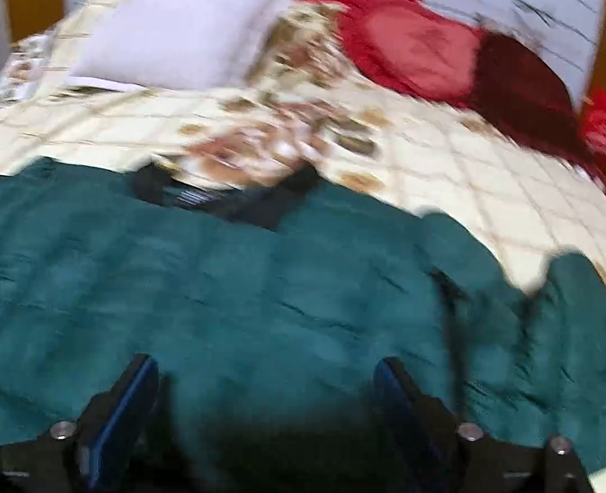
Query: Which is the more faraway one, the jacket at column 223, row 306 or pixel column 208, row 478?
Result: jacket at column 223, row 306
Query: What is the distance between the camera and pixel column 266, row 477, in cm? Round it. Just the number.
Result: 11
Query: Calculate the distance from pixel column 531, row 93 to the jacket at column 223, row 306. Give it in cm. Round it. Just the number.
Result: 102
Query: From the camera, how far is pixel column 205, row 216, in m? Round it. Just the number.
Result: 0.21
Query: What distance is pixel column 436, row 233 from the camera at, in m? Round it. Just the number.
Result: 0.24
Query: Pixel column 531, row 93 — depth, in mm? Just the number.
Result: 745
